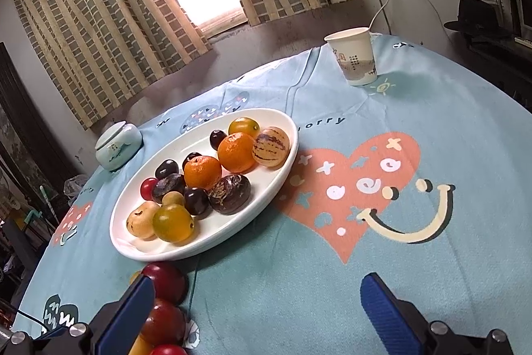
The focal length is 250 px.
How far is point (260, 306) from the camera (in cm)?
16.6
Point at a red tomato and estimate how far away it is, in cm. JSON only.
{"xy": [148, 184], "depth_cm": 30.7}
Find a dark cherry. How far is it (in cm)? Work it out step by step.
Location: (196, 197)
Endpoints: (196, 188), (198, 215)
Span in the image = sqrt((198 - 196)^2 + (215 - 188)^2) = 27 px
Real span: about 2.7 cm
Depth = focal length * real span / span in the image = 250 * 2.7 / 27 = 25.0 cm
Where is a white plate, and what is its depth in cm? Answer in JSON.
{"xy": [222, 230], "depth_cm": 18.7}
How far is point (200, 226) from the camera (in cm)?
24.5
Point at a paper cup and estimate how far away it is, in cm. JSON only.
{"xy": [351, 45], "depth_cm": 28.3}
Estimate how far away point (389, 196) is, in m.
0.178
